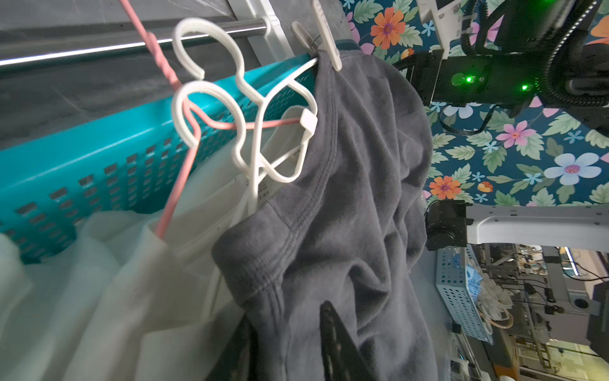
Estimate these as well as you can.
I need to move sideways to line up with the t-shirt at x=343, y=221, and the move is 3.3 centimetres to the right.
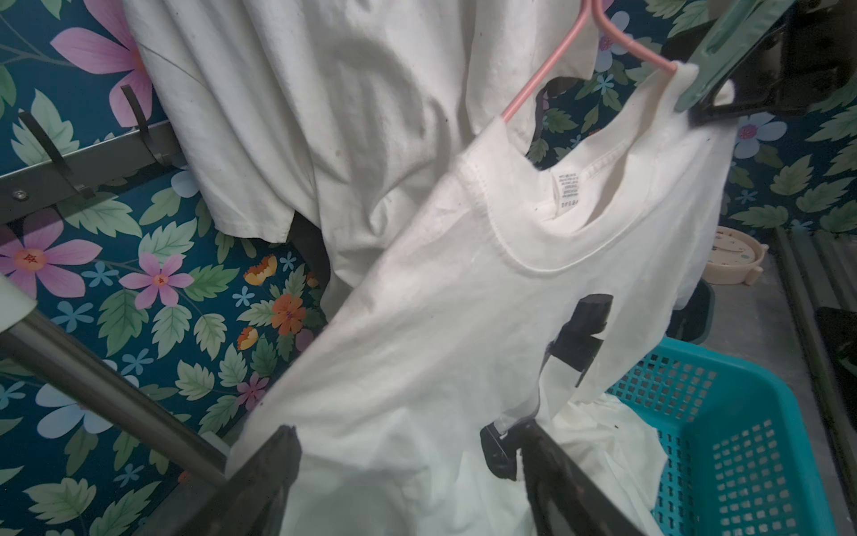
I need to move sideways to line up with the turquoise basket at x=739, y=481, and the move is 32.6 centimetres to the right.
